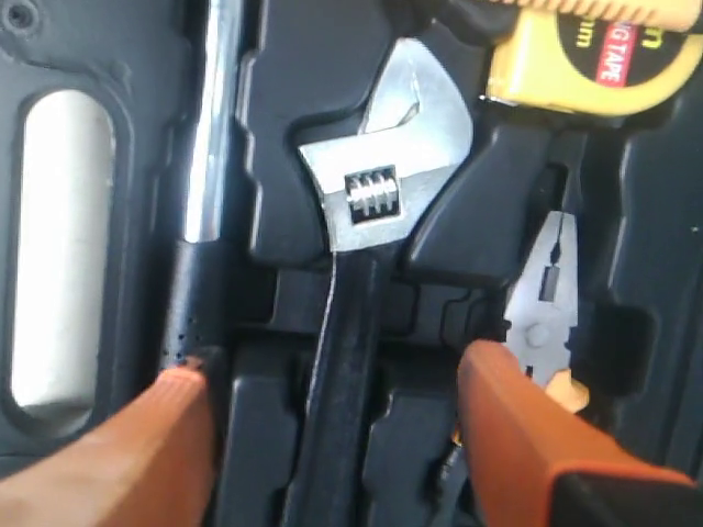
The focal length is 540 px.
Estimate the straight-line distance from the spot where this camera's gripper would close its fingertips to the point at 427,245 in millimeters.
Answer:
37

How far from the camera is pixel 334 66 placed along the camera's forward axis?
115 millimetres

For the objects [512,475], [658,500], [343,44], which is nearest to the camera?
[658,500]

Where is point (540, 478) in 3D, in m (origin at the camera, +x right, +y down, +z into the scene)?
(0.028, 0.034, 0.079)

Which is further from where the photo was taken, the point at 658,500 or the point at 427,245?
the point at 427,245

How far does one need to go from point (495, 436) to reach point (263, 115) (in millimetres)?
78

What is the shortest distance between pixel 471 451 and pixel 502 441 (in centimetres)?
2.0

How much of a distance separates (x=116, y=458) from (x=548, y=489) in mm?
60

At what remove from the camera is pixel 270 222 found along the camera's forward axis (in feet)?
0.393

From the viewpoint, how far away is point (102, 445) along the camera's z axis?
0.077m

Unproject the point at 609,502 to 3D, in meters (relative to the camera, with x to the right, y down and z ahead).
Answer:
(0.031, 0.031, 0.065)

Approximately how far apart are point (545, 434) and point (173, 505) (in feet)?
0.197

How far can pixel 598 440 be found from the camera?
0.082 meters

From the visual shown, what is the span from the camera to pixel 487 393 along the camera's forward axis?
4.07 inches

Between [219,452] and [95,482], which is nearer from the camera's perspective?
[95,482]

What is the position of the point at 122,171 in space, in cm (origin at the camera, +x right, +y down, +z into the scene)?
(-4.6, -1.4, 10.9)

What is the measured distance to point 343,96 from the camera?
0.117 meters

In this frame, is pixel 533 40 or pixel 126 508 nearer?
pixel 126 508

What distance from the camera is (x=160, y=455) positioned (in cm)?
8.1

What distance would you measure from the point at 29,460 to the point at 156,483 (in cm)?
5.6

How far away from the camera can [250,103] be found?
11.4 centimetres

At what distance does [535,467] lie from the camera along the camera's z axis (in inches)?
3.21

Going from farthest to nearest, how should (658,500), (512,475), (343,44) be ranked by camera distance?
1. (343,44)
2. (512,475)
3. (658,500)

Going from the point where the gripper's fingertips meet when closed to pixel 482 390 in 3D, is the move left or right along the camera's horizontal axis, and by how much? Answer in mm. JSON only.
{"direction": "right", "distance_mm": 26}

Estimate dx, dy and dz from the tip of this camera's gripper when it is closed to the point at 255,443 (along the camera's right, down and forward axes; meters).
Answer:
(-0.021, 0.015, 0.005)

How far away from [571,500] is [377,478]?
0.072m
